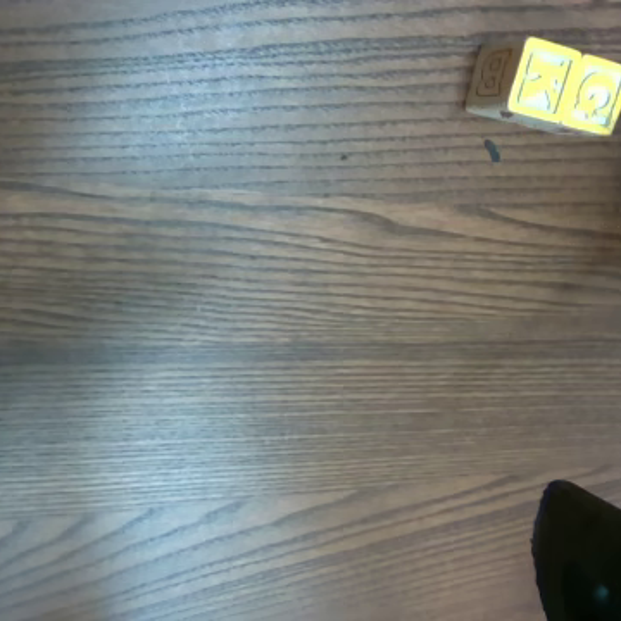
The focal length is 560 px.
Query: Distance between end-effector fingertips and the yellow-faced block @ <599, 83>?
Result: Approximately 25.7 centimeters
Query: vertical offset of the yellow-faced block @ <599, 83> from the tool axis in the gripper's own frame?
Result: Up by 5.5 centimeters
